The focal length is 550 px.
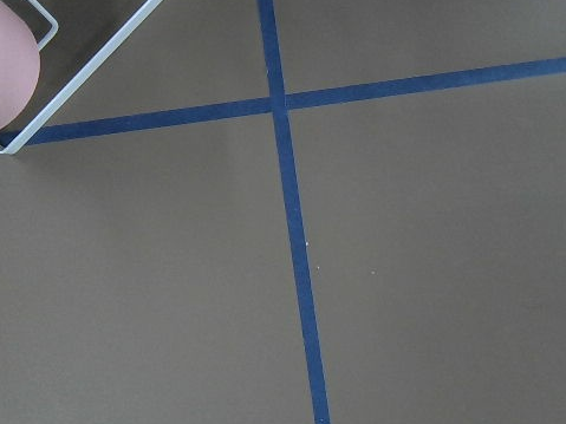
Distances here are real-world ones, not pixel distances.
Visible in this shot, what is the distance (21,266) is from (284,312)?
167mm

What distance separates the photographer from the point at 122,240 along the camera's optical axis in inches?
13.61

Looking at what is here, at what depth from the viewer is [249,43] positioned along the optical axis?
0.340 meters

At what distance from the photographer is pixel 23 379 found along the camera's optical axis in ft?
1.148

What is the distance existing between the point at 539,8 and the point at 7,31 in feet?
1.006

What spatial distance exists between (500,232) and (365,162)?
0.319 ft

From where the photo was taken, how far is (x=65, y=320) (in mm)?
348

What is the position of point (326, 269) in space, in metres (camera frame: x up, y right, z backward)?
(-0.037, 0.028, -0.350)

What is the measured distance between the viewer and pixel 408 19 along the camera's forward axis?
34.1 centimetres

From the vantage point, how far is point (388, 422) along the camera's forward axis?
35.7cm

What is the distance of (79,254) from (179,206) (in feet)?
0.226

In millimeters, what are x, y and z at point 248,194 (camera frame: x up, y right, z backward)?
(11, -22, -346)

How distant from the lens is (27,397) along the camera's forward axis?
35.1 cm

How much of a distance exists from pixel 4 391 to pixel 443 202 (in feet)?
0.992

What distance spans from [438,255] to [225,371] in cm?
15.5

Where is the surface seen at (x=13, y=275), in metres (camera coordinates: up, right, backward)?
(-0.040, -0.168, -0.345)

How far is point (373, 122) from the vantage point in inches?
13.57

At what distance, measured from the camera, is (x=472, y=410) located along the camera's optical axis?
0.358m
